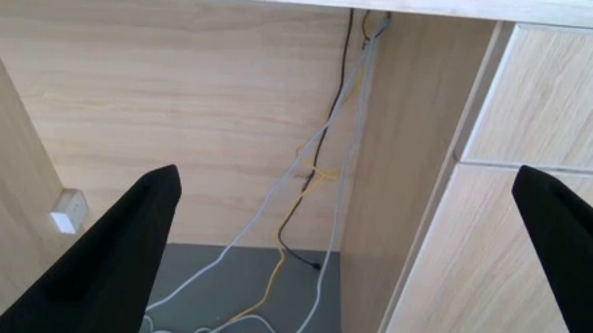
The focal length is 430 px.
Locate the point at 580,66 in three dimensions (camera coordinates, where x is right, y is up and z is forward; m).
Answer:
(0.190, 0.067, 0.287)

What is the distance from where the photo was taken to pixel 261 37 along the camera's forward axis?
846 mm

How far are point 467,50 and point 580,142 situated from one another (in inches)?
4.55

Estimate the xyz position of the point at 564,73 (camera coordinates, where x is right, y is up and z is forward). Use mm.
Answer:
(182, 63, 291)

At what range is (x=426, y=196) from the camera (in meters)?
0.45

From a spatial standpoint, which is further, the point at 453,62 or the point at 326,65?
the point at 326,65

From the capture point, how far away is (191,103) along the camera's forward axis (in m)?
0.96

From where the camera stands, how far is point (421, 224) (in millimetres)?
454

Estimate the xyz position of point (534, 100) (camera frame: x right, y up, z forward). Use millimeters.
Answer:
(171, 47, 309)

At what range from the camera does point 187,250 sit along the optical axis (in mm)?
1262

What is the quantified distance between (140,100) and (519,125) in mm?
817

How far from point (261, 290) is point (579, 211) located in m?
1.13

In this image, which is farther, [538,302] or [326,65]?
[326,65]

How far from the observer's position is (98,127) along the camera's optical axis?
1.02 m

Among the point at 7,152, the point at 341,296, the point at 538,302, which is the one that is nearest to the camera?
the point at 538,302

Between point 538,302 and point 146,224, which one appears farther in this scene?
point 538,302

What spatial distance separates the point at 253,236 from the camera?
48.93 inches

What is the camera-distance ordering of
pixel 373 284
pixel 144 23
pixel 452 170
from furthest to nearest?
pixel 144 23
pixel 373 284
pixel 452 170

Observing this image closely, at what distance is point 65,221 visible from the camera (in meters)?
1.11

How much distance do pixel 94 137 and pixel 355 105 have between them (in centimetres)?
60.4

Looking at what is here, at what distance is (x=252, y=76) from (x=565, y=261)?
33.08 inches

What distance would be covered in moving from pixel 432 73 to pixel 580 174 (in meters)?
0.18

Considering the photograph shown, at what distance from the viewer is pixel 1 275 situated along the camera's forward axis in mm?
938
